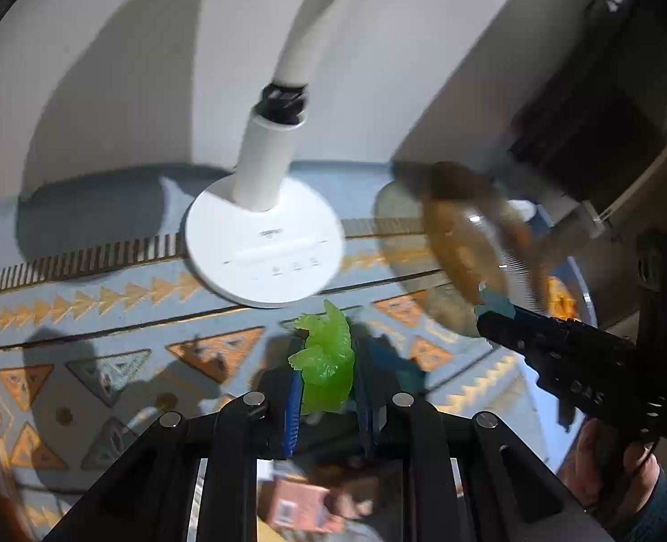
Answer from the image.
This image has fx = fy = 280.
* **lens-to-surface at (396,217) distance:** 371 millimetres
* **the surface at (476,150) / the surface at (338,463) distance:** 500 millimetres
* **direct distance the surface at (529,143)–the surface at (235,179):** 361 millimetres
* **real distance the surface at (152,415) to the surface at (262,204):** 212 millimetres
* **camera depth of the surface at (529,143):** 267 millimetres
* **which farther the surface at (262,204) vs the surface at (152,415):** The surface at (262,204)
* **the surface at (476,150) depth:** 411 millimetres
